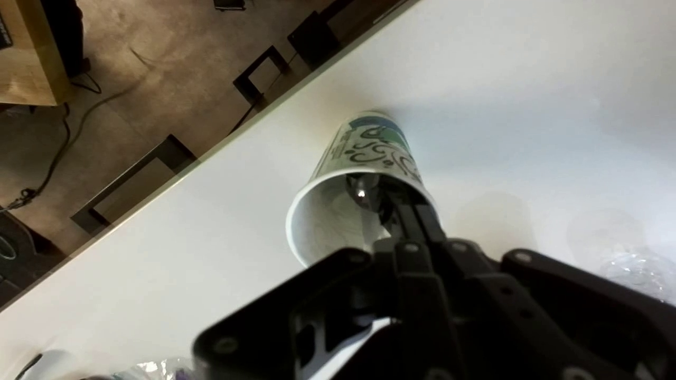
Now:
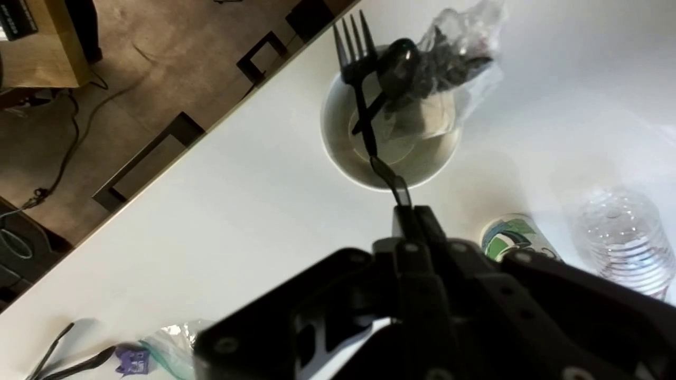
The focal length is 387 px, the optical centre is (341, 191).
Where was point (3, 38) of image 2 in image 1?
out of view
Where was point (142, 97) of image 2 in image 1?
[138, 102]
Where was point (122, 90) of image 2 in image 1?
[116, 93]
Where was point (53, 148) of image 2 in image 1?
[42, 148]
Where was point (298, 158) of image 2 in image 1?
[293, 199]
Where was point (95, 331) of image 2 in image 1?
[65, 363]
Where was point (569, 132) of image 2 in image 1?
[593, 188]
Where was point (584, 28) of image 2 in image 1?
[619, 79]
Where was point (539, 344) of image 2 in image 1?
on the gripper
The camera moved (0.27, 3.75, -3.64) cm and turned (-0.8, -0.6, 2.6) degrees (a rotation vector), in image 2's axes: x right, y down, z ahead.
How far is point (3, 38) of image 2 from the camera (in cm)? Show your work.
Same point in image 1: out of view, so can't triangulate
Estimated depth ≈ 37.9 cm
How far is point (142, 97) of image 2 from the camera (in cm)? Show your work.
Same point in image 1: (138, 102)
Lens distortion: small
With the camera's turn undone = (138, 102) rotated by (0.8, 0.6, -2.6) degrees = (139, 106)
Disparity in y = 106 − 97 = 9 px, too small to triangulate
Estimated depth ≈ 135.6 cm
